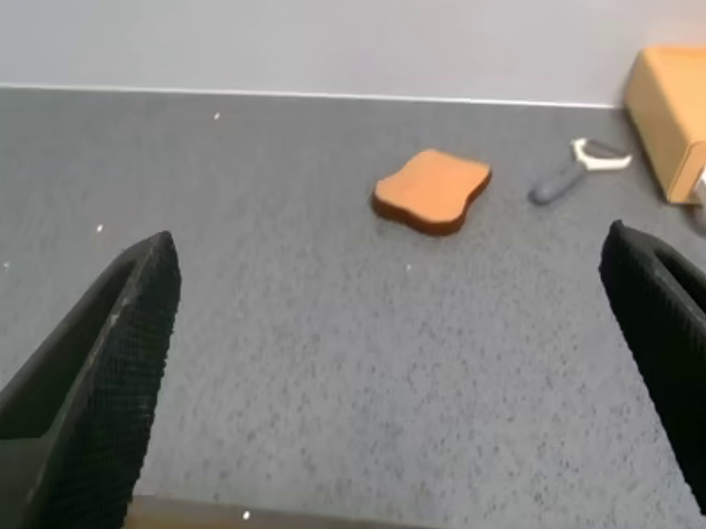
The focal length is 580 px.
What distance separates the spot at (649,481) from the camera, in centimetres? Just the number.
38.4
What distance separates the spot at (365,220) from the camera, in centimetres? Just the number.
58.8
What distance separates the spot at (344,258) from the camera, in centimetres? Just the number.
54.8
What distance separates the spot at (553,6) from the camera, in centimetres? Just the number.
67.6
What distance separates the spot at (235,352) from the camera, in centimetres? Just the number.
46.9
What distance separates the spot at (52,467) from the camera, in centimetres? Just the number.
6.8
